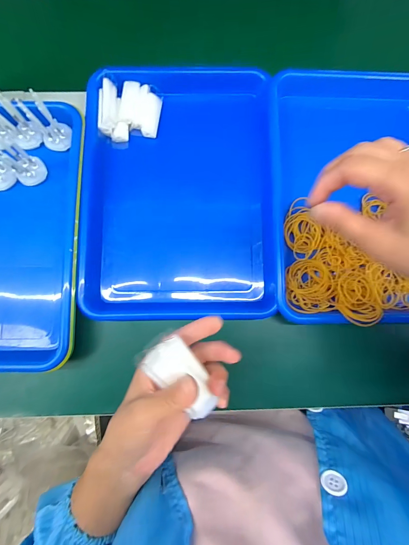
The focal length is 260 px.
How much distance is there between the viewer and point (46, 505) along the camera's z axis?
26.2 cm

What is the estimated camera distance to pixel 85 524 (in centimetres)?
24.5

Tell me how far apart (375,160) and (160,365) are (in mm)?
217

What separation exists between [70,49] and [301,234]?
30.62 inches

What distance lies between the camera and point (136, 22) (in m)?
0.683

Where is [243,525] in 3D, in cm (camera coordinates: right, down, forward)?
(3.1, 19.8, 20.2)

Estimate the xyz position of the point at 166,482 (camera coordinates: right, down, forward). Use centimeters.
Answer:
(-3.6, 20.1, 25.0)

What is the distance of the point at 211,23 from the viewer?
26.74 inches

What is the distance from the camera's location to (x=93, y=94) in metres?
0.351

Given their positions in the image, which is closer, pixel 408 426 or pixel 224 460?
pixel 224 460

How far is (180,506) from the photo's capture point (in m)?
0.222

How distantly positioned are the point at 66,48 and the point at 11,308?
0.711 m

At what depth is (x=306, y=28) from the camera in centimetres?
69.7

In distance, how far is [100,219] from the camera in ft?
1.141

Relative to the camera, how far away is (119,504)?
24.1 centimetres

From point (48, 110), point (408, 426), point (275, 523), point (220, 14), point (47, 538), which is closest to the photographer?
point (275, 523)

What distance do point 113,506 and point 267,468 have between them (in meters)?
0.146

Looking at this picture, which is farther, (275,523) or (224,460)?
(224,460)

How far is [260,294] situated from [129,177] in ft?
0.791

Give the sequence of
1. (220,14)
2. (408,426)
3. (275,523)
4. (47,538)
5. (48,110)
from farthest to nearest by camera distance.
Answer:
(220,14) → (408,426) → (48,110) → (47,538) → (275,523)

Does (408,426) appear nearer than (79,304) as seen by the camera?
No

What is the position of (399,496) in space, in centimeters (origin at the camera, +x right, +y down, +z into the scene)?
(16.2, 18.6, 21.1)

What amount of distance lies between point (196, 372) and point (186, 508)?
11.5 cm
